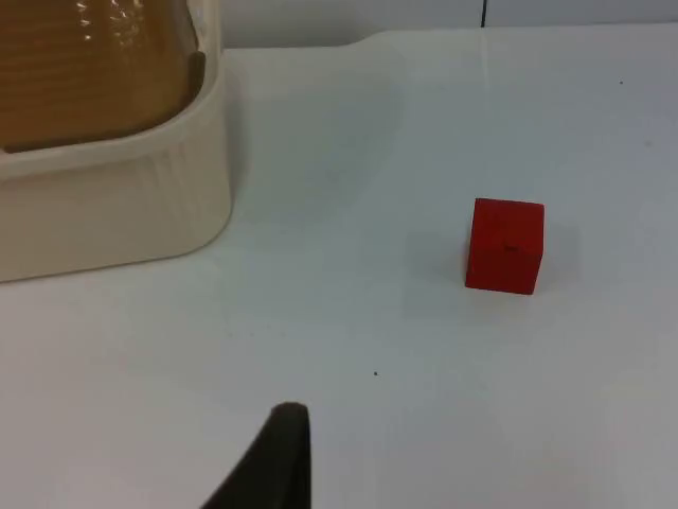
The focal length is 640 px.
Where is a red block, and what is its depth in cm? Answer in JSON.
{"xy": [506, 233], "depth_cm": 44.8}
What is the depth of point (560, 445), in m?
0.39
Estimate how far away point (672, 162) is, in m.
0.56
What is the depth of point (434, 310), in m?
0.47
